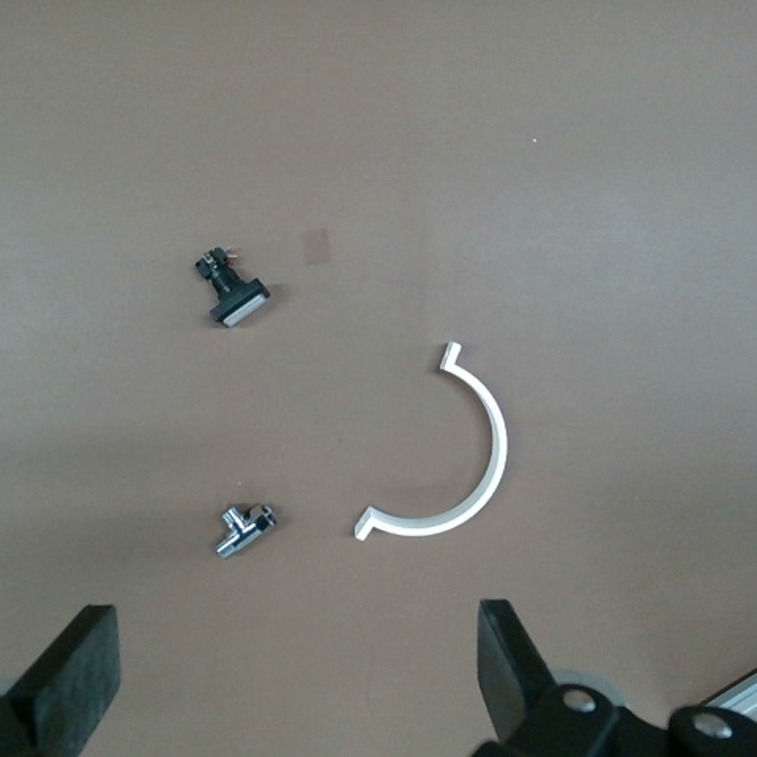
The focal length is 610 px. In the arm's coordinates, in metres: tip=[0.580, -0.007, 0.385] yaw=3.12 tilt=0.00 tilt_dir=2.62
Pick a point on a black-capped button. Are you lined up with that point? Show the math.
Black-capped button: at (231, 292)
Spot straight below the gripper: (327, 415)
Gap right in the picture ≈ -0.079 m
Gap up in the picture ≈ 0.110 m
Picture right, in the arm's axes = (cos(yaw), sin(yaw)) = (cos(3.12), sin(3.12)) = (-1.000, 0.022)
Picture up, in the arm's axes = (-sin(yaw), cos(yaw)) = (-0.022, -1.000)
Move = gap right × picture right + gap up × picture up = -0.079 × (-1.000, 0.022) + 0.110 × (-0.022, -1.000) = (0.077, -0.112) m
New position = tip + move = (0.580, -0.007) + (0.077, -0.112) = (0.657, -0.119) m
Distance to move = √(0.077² + (-0.112)²) = 0.136 m
Lined up (within 0.02 m)? 0.136 ≥ 0.02, so no
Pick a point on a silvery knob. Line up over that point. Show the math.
Silvery knob: at (243, 530)
Spot straight below the gripper: (327, 415)
Gap right in the picture ≈ -0.076 m
Gap up in the picture ≈ -0.100 m
Picture right, in the arm's axes = (cos(yaw), sin(yaw)) = (cos(3.12), sin(3.12)) = (-1.000, 0.022)
Picture up, in the arm's axes = (-sin(yaw), cos(yaw)) = (-0.022, -1.000)
Move = gap right × picture right + gap up × picture up = -0.076 × (-1.000, 0.022) + (-0.100) × (-0.022, -1.000) = (0.078, 0.098) m
New position = tip + move = (0.580, -0.007) + (0.078, 0.098) = (0.658, 0.091) m
Distance to move = √(0.078² + 0.098²) = 0.125 m
Already lined up (within 0.02 m)? 0.125 ≥ 0.02, so no
